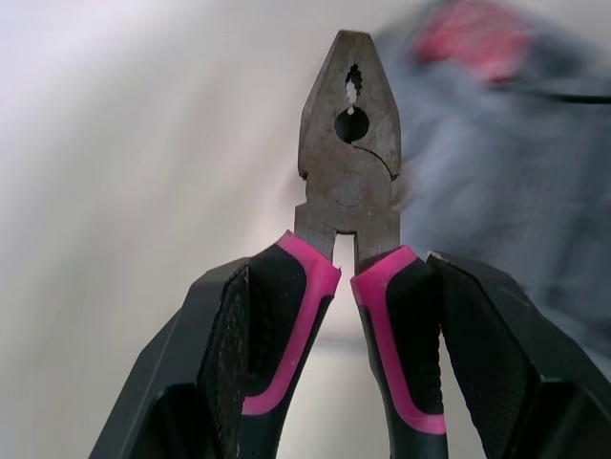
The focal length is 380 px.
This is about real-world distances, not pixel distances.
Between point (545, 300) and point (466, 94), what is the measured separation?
141 millimetres

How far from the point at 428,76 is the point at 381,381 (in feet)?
0.73

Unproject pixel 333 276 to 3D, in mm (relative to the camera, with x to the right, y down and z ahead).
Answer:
(6, 11, 95)

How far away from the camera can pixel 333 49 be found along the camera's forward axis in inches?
4.23

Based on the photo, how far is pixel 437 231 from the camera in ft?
0.73

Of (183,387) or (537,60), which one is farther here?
(537,60)

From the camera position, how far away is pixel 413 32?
0.868 ft

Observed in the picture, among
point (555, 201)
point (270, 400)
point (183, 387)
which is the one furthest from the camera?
point (555, 201)

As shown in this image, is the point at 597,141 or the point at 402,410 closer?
the point at 402,410

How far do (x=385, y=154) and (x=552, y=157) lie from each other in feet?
0.63

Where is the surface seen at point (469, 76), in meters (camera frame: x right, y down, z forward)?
(0.110, -0.106, 0.254)

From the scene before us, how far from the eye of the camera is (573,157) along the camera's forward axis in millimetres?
241

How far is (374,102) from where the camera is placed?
105 mm

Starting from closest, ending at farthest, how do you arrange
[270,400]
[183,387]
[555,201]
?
[183,387] → [270,400] → [555,201]

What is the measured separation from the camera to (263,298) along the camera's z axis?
9.0 centimetres

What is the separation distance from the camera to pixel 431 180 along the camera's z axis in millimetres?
232

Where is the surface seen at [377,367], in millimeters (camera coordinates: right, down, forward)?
(17, 34, 93)

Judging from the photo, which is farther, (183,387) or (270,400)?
(270,400)

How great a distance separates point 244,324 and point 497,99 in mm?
243

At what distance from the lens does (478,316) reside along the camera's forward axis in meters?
0.07

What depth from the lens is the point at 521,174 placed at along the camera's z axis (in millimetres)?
232
